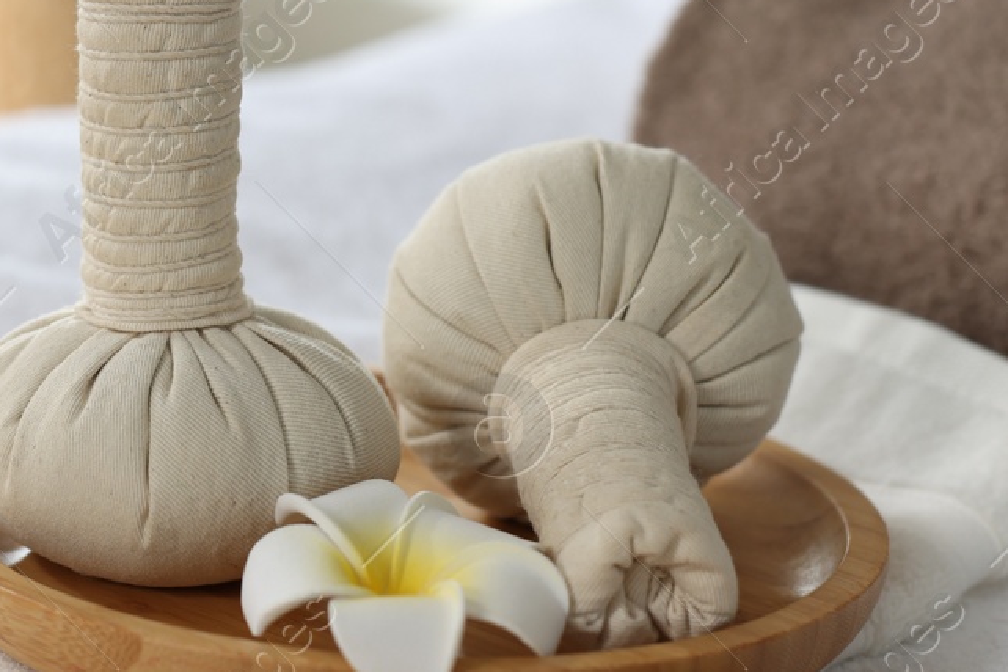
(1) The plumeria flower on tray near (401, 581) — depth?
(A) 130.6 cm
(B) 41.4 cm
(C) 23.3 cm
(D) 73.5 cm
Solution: D
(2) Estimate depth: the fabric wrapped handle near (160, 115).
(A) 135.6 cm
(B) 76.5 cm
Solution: B
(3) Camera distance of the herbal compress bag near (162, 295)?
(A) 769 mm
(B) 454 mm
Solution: A
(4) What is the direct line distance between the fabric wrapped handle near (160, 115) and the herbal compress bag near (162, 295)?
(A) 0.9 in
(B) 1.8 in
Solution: B
